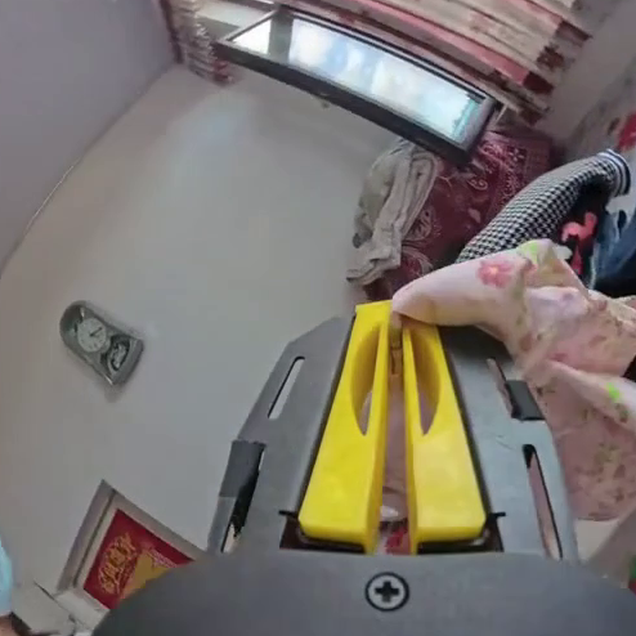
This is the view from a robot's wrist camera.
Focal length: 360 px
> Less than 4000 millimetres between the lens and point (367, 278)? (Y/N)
Y
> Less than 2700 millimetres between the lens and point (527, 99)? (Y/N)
Y
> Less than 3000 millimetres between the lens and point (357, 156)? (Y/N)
Y
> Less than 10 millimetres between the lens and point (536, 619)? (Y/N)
N
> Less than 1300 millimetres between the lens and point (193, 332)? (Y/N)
N
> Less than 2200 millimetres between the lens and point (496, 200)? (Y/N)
Y
